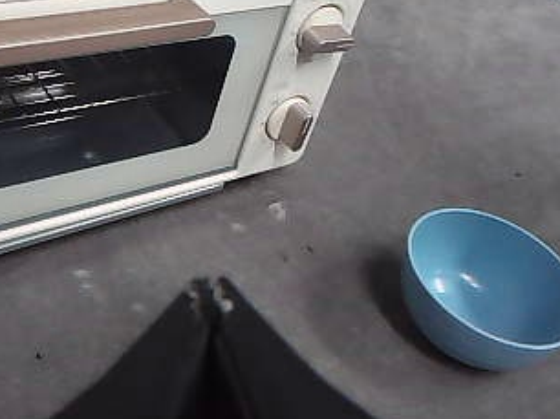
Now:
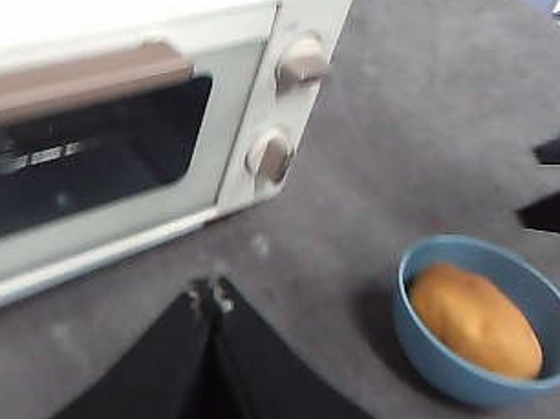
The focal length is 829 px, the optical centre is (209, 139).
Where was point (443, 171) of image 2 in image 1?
[464, 153]
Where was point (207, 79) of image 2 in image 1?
[229, 39]
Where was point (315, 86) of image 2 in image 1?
[336, 57]
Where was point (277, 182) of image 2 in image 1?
[296, 149]
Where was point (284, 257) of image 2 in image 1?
[300, 223]
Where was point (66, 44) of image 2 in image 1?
out of view
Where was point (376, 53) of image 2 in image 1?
[405, 40]
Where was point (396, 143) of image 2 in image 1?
[418, 125]
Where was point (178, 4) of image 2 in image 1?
out of view
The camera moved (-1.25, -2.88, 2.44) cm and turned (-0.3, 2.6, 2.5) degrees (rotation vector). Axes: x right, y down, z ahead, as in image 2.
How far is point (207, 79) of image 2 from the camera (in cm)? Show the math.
Same point in image 1: (229, 39)
Lens distortion: small
Without the rotation = (229, 39) rotated by (0.3, -2.6, -2.5) degrees = (187, 35)
Shift in y = 35 - 79 = -44 px
Pixels from centre = 35 - 139 = -104 px
Depth = (focal length × move down - pixels from centre × move ahead) / shift = (829 × (-2.88) - (-104) × 2.44) / (-44) = (-2387.52 - (-253.76)) / (-44) = -2133.76 / (-44) = 48.5 cm
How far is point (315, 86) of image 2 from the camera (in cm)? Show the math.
Same point in image 1: (336, 57)
Lens distortion: small
Without the rotation = (336, 57) rotated by (0.3, -2.6, -2.5) degrees = (294, 48)
Shift in y = 48 - 86 = -38 px
Pixels from centre = 48 - 139 = -91 px
Depth = (focal length × move down - pixels from centre × move ahead) / shift = (829 × (-2.88) - (-91) × 2.44) / (-38) = (-2387.52 - (-222.04)) / (-38) = -2165.48 / (-38) = 57.0 cm
